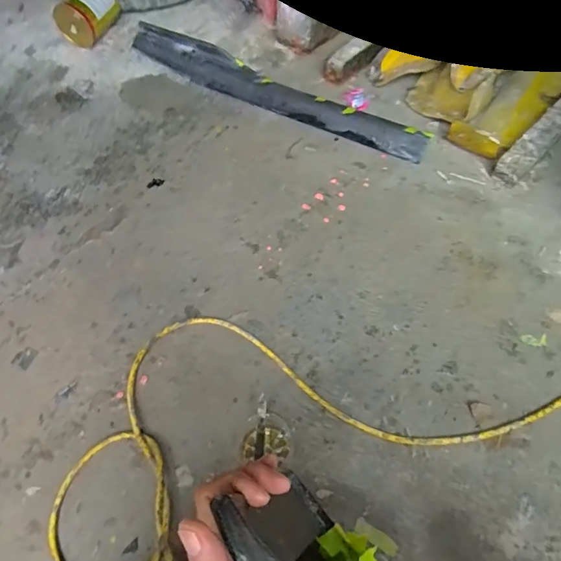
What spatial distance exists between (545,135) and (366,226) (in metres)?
0.394

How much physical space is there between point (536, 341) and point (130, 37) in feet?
3.980

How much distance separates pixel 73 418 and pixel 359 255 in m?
0.556

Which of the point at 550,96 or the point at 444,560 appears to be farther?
the point at 550,96

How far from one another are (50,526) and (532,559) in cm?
65.3

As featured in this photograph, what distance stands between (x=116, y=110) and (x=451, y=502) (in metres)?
1.054

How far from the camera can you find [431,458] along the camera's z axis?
0.614 m

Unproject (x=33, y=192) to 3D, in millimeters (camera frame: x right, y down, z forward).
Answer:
(-531, -190, 917)

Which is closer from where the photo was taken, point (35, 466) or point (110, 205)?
point (35, 466)

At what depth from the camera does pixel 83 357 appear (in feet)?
2.421

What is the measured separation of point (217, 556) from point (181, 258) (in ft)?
2.109

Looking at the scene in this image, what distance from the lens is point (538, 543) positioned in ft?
1.843

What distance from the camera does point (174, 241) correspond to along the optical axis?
827 mm

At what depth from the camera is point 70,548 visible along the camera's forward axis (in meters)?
0.587

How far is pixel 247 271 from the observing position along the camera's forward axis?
784mm

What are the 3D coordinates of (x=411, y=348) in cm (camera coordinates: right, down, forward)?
(21.4, 11.2, 69.7)

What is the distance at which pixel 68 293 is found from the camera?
79.3 cm

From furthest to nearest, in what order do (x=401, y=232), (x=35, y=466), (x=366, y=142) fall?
1. (x=366, y=142)
2. (x=401, y=232)
3. (x=35, y=466)

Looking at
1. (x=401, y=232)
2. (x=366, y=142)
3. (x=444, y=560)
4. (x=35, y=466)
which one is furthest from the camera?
(x=366, y=142)

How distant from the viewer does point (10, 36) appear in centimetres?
120.1

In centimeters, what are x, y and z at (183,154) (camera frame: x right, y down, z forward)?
(-21.4, -27.9, 94.3)

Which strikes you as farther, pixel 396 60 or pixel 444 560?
pixel 396 60

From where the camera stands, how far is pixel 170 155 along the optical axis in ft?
3.091
